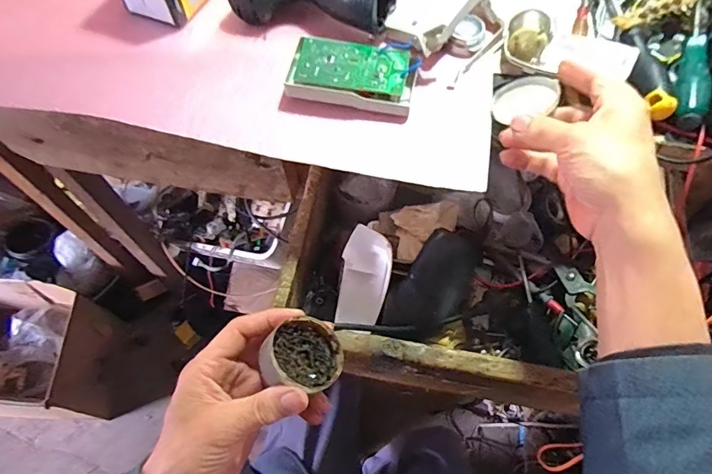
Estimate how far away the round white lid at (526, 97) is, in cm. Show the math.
Endpoints: (490, 107), (561, 89)
Actual size ~ 6.4 cm
Size in the image = sqrt((561 - 490)**2 + (107 - 89)**2) = 73 px
Focal length ~ 450 px
Depth = focal length * actual size / size in the image = 450 * 6.4 / 73 = 39.5 cm
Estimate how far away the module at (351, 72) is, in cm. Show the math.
Endpoints: (291, 62), (414, 85)
Actual size ~ 11.5 cm
Size in the image = sqrt((414 - 291)**2 + (85 - 62)**2) = 125 px
Depth = focal length * actual size / size in the image = 450 * 11.5 / 125 = 41.4 cm
